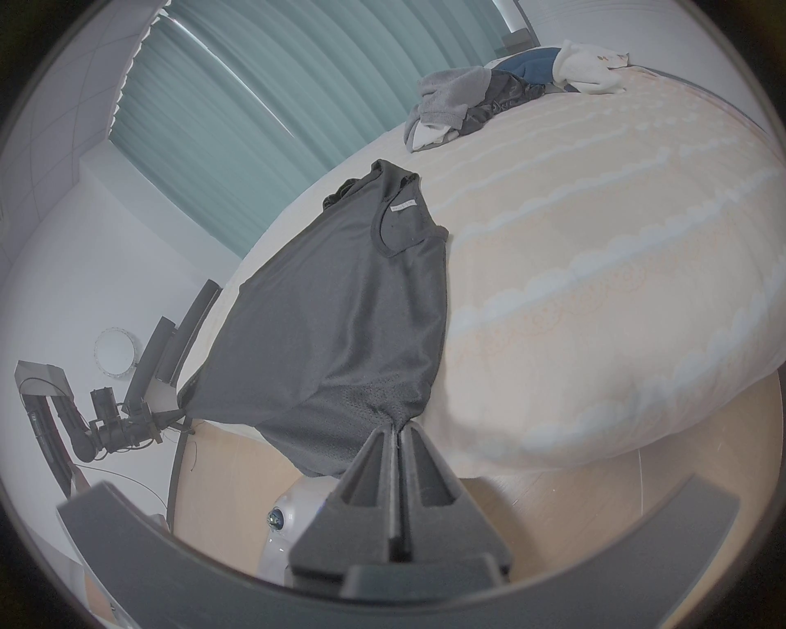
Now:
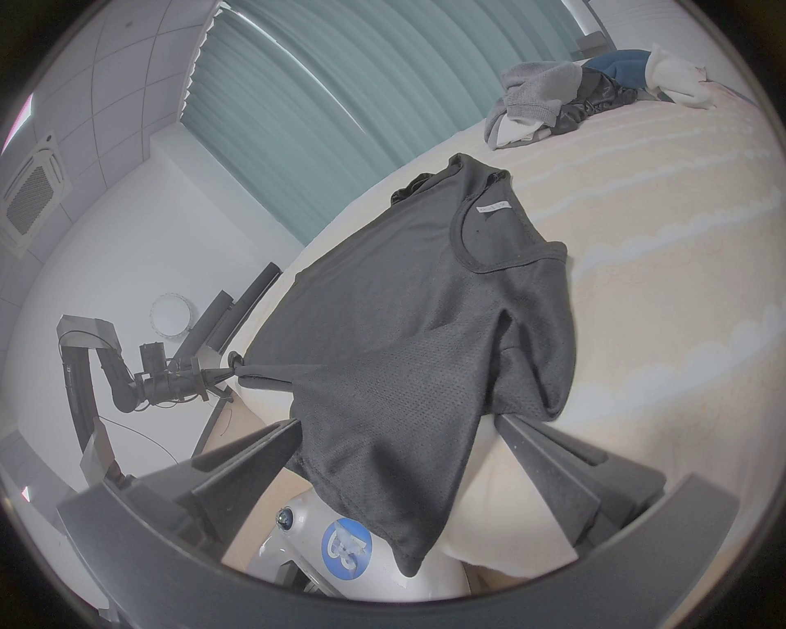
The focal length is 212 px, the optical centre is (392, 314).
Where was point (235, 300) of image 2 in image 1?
[177, 325]
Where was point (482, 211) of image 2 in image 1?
[395, 210]
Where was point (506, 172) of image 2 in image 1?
[416, 175]
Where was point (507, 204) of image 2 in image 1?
[414, 202]
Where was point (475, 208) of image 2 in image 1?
[390, 207]
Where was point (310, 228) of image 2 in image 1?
[246, 238]
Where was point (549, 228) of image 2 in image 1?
[440, 217]
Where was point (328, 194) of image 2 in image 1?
[261, 202]
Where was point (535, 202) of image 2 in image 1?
[434, 198]
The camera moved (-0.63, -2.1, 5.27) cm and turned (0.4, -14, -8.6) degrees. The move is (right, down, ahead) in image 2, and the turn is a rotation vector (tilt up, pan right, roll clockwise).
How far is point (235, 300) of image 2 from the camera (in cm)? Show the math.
In image 1: (177, 325)
Lens distortion: too large to triangulate
Depth ≈ 207.6 cm
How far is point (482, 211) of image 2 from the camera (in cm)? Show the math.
In image 1: (395, 210)
Lens distortion: too large to triangulate
Depth ≈ 18.4 cm
